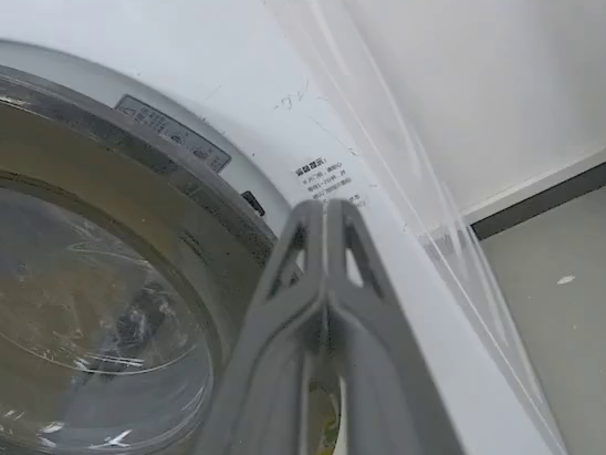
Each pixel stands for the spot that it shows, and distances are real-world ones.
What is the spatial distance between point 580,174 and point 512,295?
0.244m

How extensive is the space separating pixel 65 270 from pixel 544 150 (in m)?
0.753

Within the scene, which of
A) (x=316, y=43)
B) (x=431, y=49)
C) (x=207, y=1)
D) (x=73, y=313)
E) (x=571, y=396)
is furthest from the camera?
(x=431, y=49)

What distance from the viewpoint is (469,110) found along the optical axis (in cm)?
86.2

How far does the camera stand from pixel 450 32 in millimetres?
798

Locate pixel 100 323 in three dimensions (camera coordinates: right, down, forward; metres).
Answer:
(-0.179, 0.084, 0.492)

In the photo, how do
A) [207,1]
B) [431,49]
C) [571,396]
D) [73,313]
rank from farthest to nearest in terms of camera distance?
1. [431,49]
2. [571,396]
3. [73,313]
4. [207,1]

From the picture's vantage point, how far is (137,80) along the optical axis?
0.332m

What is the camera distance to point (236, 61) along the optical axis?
32.0 centimetres

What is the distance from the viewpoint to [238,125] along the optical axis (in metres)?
0.342

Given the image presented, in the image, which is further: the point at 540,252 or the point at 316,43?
the point at 540,252

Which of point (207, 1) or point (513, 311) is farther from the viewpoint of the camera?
point (513, 311)

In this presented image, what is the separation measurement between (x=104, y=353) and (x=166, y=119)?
265 mm

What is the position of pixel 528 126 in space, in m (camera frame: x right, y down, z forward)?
(0.365, -0.164, 0.867)

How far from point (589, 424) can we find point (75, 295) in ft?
1.894

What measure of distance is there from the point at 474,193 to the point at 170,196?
0.738m

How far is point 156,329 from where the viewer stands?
488 mm

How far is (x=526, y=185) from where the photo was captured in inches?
36.49

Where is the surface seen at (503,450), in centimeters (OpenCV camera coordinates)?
(18.0, 19.9, 49.8)

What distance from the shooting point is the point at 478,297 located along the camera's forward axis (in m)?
0.534

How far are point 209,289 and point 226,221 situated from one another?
62 mm

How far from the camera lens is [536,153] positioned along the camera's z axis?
2.930 ft

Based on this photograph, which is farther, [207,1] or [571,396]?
[571,396]
